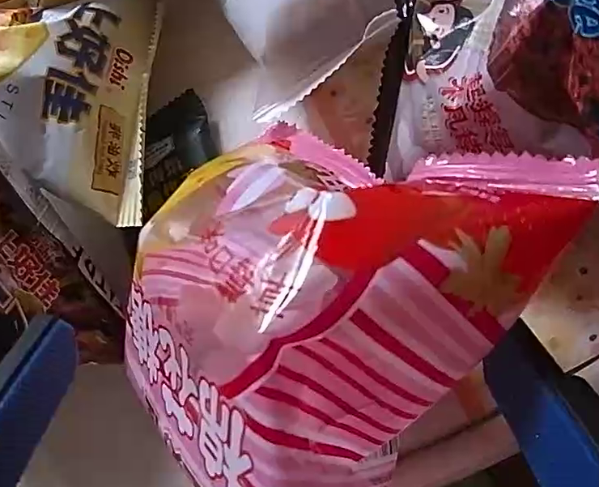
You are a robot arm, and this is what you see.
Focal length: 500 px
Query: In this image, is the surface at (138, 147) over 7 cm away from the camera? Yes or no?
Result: Yes.
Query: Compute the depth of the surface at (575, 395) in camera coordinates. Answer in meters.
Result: Around 0.076 m.
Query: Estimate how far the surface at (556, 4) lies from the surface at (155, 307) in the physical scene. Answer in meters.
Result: Around 0.097 m.
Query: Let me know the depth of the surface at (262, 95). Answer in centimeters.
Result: Around 15.4 cm.
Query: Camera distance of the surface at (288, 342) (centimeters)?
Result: Around 6.8 cm.
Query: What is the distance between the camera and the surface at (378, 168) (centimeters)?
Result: Around 14.7 cm.
